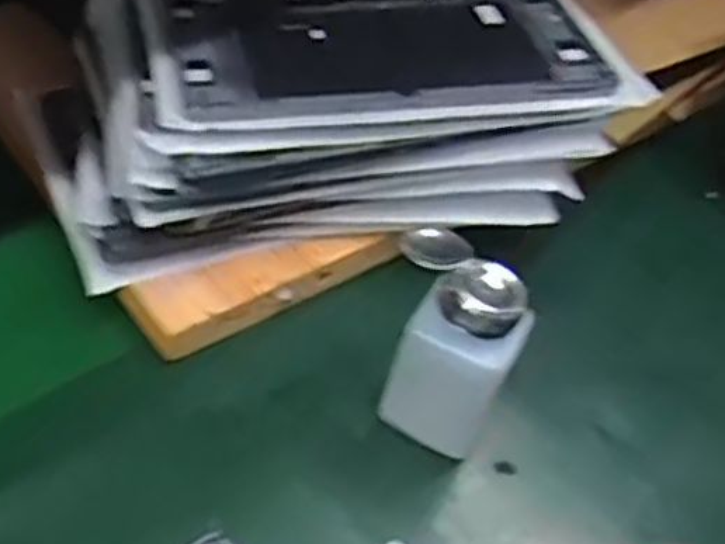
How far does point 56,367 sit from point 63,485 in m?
0.125

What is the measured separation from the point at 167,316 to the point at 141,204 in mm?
64

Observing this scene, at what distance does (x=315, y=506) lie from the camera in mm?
463

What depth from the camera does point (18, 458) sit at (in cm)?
54.1

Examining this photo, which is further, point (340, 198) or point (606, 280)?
point (606, 280)

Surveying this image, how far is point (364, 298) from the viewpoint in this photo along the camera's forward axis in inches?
22.02

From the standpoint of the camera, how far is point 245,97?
19.83 inches

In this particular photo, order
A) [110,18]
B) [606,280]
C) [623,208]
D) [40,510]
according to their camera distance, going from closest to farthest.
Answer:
1. [40,510]
2. [110,18]
3. [623,208]
4. [606,280]

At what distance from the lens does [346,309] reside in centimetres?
55.2

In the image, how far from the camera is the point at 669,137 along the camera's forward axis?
2.399ft

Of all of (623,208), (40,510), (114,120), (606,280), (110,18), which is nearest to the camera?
(40,510)

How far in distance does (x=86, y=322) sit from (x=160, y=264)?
0.222 ft

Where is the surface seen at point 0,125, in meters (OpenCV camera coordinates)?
(-0.252, -0.102, 0.612)

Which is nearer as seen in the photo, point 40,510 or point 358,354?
point 40,510

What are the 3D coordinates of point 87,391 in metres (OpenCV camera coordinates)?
(-0.168, 0.073, 0.545)

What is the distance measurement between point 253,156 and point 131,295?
107 mm

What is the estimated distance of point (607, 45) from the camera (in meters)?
0.580

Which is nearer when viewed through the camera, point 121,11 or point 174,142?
point 174,142

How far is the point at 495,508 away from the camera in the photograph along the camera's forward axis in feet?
1.572

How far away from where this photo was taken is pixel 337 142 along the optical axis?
0.505 m

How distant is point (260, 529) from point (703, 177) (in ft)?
1.602

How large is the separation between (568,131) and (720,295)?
0.428 m

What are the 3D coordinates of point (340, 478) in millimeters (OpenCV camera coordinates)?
(-12, 108, 481)
